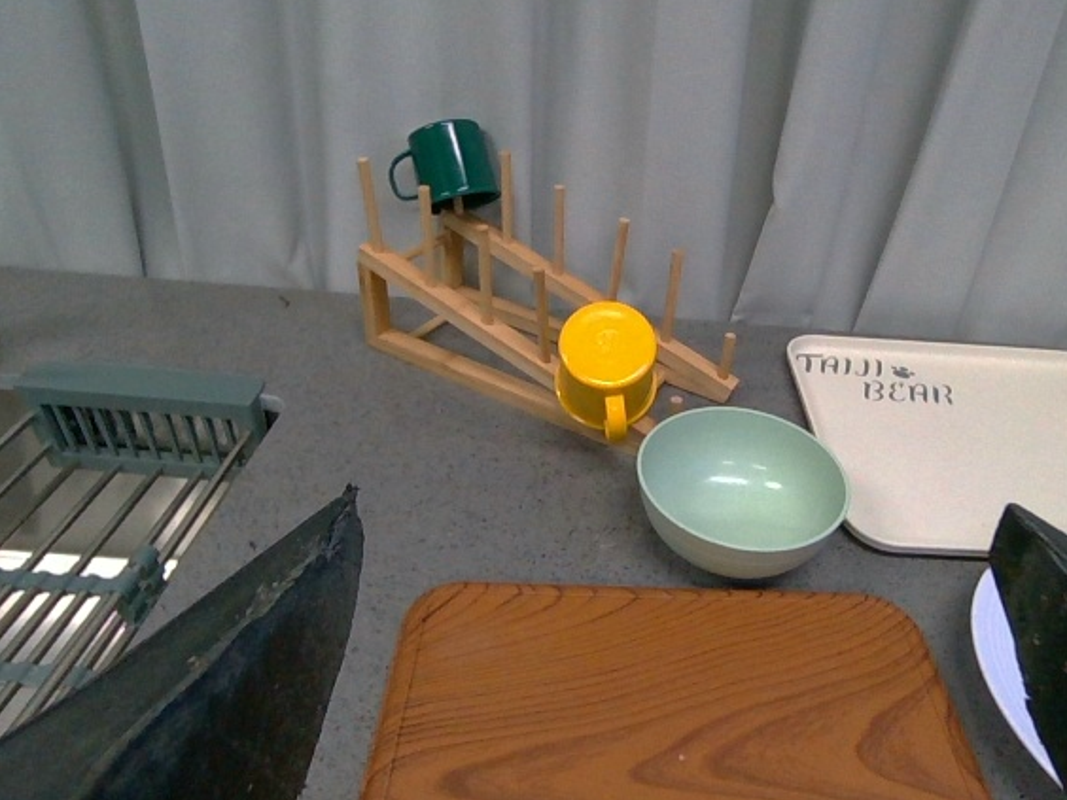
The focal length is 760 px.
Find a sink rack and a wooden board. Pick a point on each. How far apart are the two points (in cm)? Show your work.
Sink rack: pixel (110, 492), depth: about 60.5 cm
Wooden board: pixel (659, 719), depth: about 39.1 cm
Difference across the image: about 43.5 cm
Depth difference = 60.5 - 39.1 = 21.4 cm
Total distance = sqrt(difference across the image^2 + depth difference^2) = sqrt(43.5^2 + 21.4^2) = 48.5 cm
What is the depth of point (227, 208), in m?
0.737
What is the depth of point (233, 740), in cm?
7.1
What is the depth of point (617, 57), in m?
0.646
